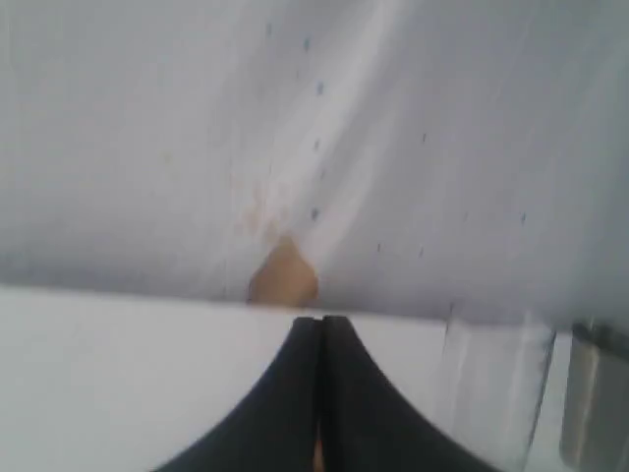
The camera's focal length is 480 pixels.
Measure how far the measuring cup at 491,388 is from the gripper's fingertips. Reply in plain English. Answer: The straight-line distance between the gripper tips and the measuring cup at 491,388 is 313 mm.
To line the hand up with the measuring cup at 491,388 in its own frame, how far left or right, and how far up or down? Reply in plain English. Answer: In gripper coordinates, pointing the fingers straight at the measuring cup at 491,388 calls for a shift of 137 mm right and 189 mm down.
